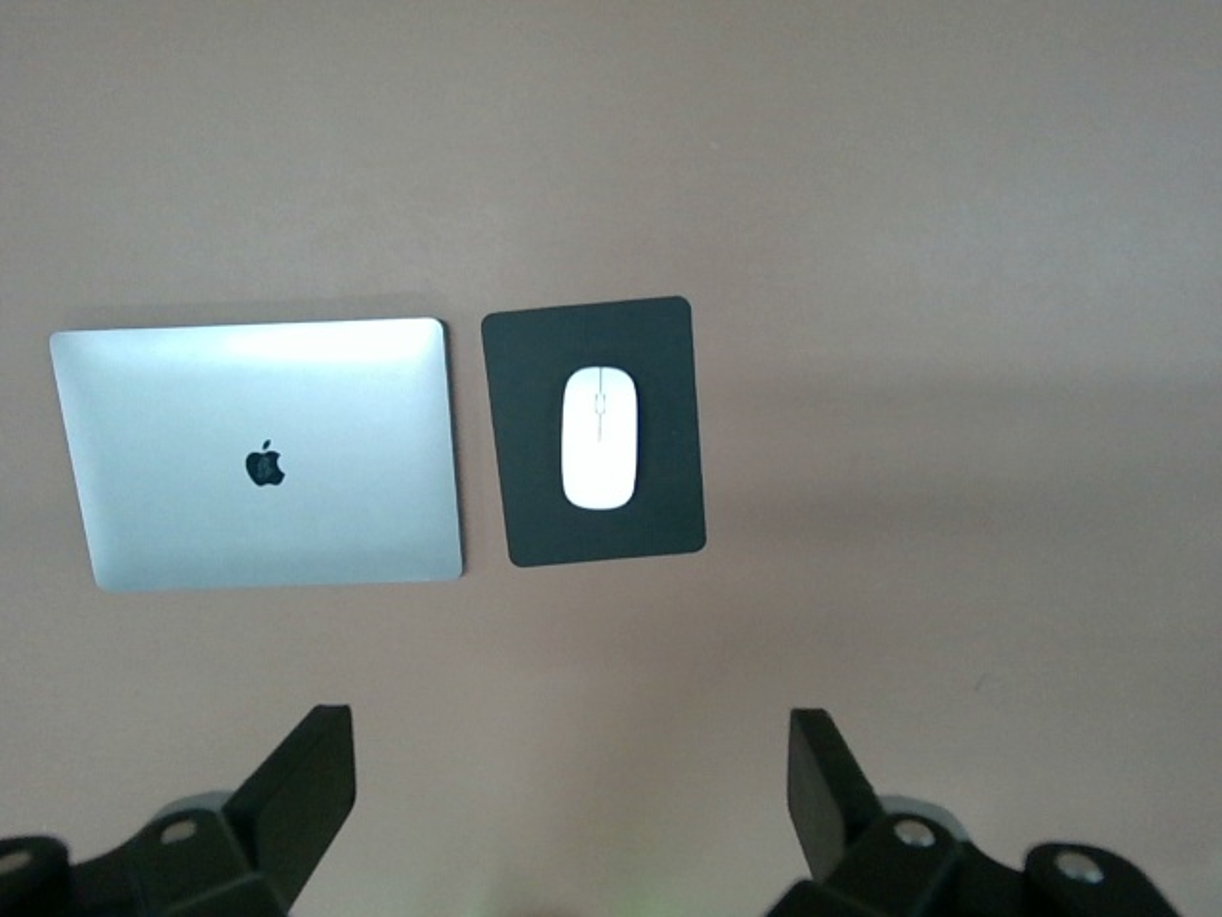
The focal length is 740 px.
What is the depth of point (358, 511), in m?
0.595
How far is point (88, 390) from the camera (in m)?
0.573
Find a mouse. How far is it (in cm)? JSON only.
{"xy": [600, 392], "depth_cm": 56.7}
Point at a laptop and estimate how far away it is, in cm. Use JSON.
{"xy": [249, 453], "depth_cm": 58.4}
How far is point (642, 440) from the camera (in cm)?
59.7
